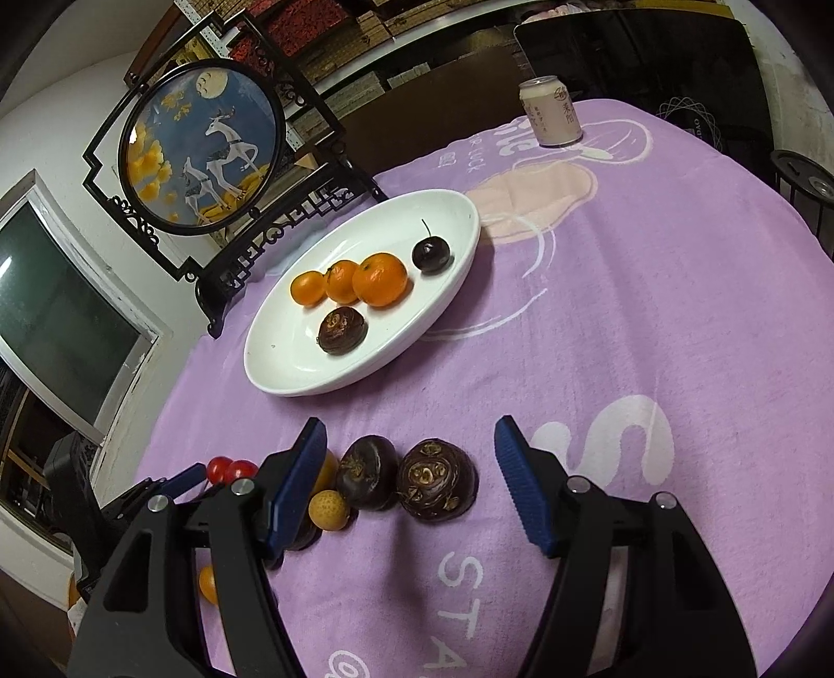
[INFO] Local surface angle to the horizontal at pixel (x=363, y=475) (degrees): 11
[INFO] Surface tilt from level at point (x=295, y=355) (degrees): 9
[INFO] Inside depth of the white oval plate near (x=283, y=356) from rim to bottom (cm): 3.1
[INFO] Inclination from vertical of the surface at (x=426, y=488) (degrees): 79
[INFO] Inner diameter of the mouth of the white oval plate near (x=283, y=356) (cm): 24.7
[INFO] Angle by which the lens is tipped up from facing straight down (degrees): 50
